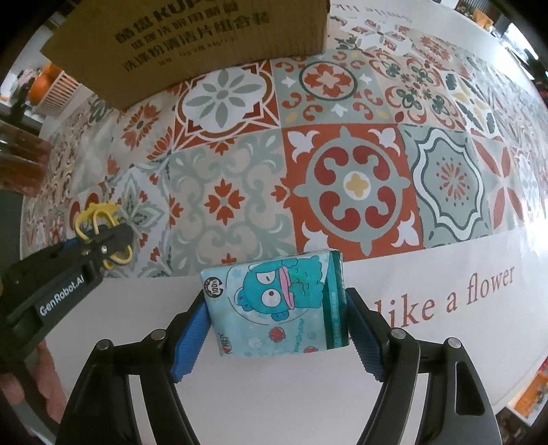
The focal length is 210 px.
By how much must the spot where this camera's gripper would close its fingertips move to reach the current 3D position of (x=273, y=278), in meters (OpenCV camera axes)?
(-0.003, -0.017, -0.032)

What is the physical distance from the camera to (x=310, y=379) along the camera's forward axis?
0.422 ft

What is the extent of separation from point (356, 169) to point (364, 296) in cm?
8.7

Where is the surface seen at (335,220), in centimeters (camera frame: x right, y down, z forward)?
(3.8, -1.0, 13.4)

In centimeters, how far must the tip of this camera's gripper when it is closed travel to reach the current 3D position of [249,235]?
4.3

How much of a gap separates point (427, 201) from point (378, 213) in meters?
0.046

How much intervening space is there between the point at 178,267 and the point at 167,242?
2.2 centimetres

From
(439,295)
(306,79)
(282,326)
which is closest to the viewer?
(282,326)

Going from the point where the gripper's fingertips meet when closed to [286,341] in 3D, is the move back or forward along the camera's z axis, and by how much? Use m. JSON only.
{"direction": "back", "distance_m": 0.034}

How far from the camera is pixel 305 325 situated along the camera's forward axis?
95mm

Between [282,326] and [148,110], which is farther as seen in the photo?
[148,110]

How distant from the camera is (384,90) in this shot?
5.31 inches

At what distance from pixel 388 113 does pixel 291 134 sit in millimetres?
84

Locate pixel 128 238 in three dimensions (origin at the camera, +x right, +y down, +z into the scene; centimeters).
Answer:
(-12.0, 0.2, 14.0)

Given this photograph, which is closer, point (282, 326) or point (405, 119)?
point (282, 326)

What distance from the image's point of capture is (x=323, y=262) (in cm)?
9.6

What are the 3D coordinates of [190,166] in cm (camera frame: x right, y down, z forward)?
(-6.7, -5.4, 14.8)

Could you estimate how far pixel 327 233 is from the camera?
0.440 feet

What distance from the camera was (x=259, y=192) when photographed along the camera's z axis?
14.1 cm

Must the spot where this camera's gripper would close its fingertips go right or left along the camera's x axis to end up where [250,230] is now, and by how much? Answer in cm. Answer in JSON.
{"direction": "left", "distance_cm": 1.9}

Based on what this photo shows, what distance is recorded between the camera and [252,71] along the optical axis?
149 mm

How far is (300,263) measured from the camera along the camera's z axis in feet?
0.316

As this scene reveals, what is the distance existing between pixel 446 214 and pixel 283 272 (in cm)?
13.6

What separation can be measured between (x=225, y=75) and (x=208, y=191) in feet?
0.389

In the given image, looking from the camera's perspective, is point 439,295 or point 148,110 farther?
point 148,110

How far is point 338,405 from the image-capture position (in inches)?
4.89

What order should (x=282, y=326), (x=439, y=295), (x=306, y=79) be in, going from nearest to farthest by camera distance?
(x=282, y=326) < (x=439, y=295) < (x=306, y=79)
